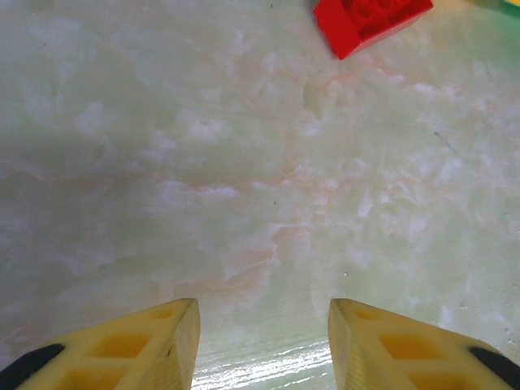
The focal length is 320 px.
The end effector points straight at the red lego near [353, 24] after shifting 0.04 m to the right and 0.07 m up.
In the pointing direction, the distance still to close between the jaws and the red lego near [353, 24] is 0.12 m.
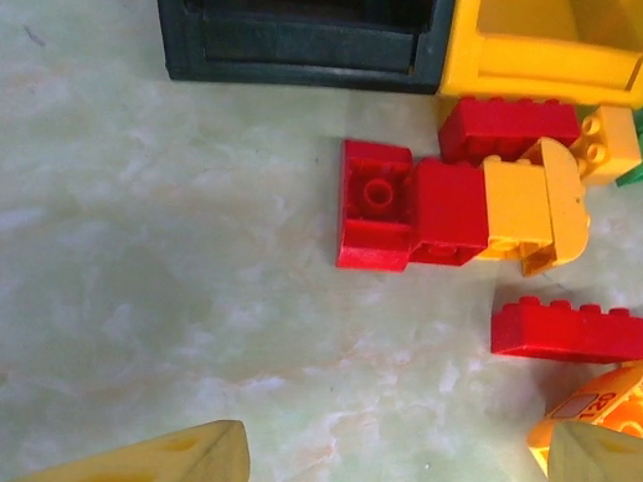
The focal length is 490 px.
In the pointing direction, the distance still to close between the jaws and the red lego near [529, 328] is 0.10 m.
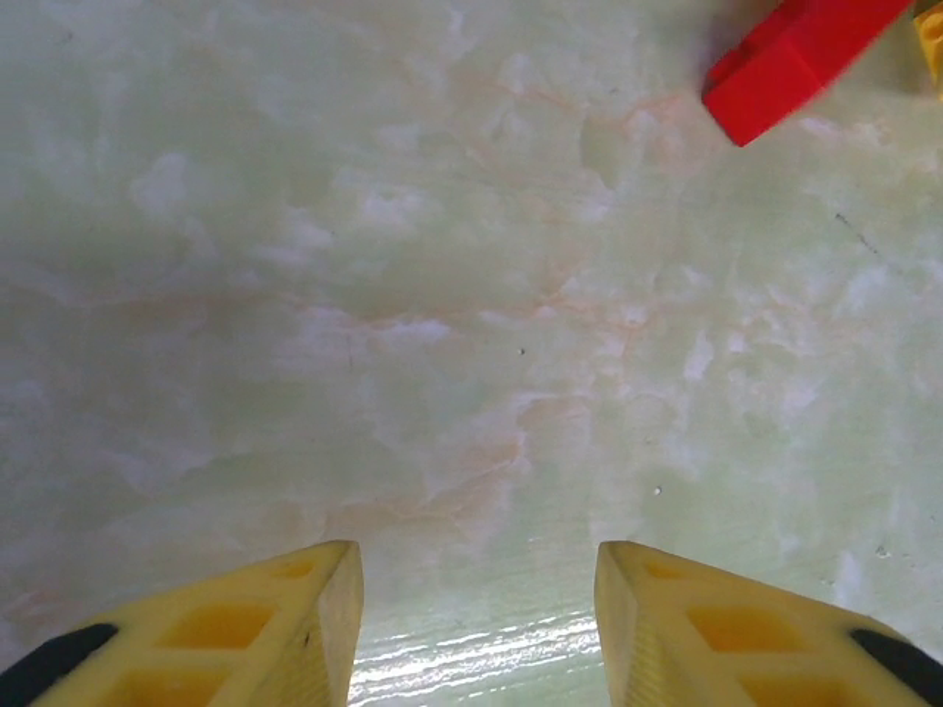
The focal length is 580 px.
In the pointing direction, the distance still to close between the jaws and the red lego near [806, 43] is 0.10 m.
